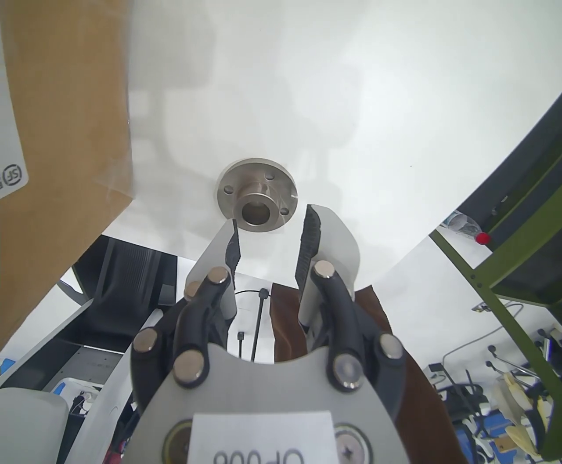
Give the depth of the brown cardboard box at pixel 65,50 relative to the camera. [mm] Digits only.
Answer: 69
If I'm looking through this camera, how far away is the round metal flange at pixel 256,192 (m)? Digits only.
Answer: 0.130
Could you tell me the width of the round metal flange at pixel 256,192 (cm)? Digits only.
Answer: 5.5
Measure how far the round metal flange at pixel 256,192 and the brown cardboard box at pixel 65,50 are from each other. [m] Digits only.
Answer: 0.101
